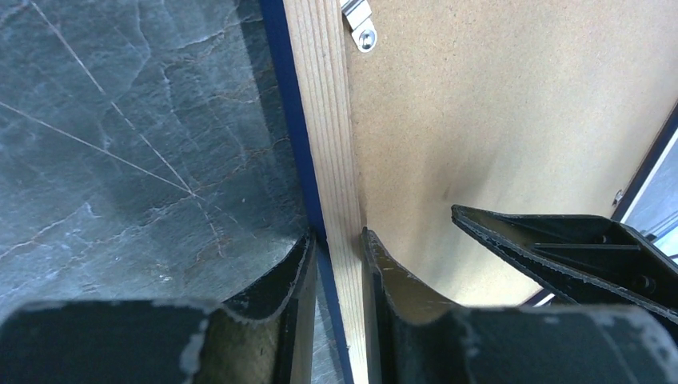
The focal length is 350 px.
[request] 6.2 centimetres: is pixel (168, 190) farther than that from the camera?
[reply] yes
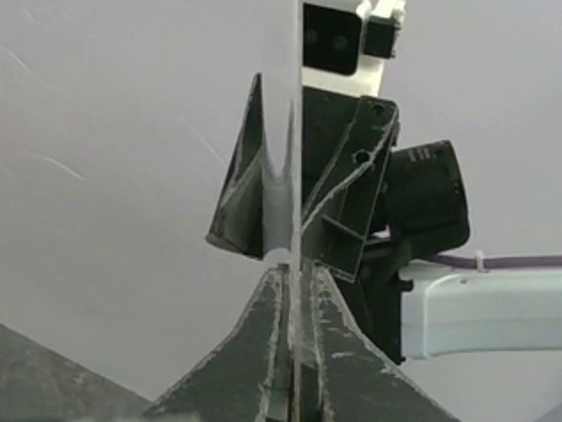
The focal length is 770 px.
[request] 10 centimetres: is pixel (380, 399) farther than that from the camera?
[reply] no
